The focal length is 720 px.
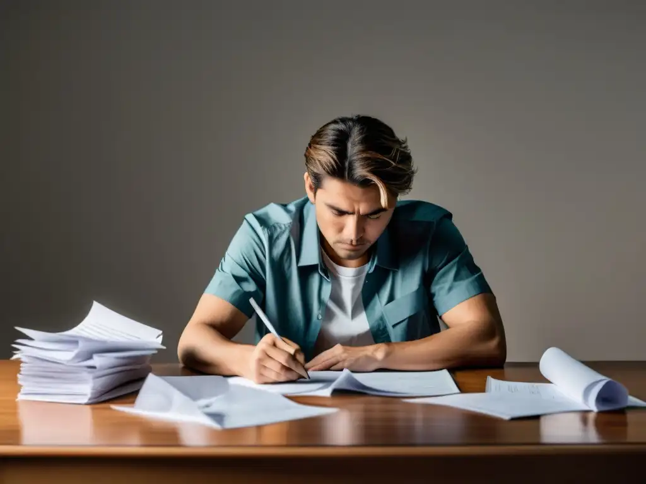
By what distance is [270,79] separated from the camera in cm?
326

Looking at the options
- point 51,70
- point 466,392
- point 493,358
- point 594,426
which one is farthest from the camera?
point 51,70

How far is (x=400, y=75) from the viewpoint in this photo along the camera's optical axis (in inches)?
129

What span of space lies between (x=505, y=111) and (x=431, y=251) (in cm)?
171

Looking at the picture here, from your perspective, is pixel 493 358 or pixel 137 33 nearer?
pixel 493 358

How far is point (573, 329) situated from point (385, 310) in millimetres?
1875

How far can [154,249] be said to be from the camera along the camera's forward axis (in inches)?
127

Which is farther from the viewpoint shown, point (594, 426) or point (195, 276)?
point (195, 276)

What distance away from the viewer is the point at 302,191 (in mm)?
3271

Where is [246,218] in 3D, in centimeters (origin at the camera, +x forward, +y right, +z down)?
(184, -19, -6)

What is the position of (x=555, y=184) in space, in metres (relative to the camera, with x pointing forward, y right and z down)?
(3.30, 1.06, -0.26)

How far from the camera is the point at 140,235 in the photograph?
3.22 meters

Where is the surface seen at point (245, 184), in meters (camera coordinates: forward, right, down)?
(3.25, -0.35, -0.26)

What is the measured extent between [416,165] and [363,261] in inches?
62.3

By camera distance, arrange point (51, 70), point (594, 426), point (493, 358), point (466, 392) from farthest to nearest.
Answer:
1. point (51, 70)
2. point (493, 358)
3. point (466, 392)
4. point (594, 426)

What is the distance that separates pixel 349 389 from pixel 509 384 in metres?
0.31

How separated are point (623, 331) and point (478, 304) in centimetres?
197

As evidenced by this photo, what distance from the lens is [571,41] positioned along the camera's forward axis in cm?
330

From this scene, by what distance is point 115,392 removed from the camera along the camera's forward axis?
121 centimetres

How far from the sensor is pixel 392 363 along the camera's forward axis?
147cm

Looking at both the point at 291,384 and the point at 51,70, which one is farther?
the point at 51,70

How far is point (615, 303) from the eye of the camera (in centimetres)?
335

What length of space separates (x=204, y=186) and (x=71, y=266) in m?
0.68
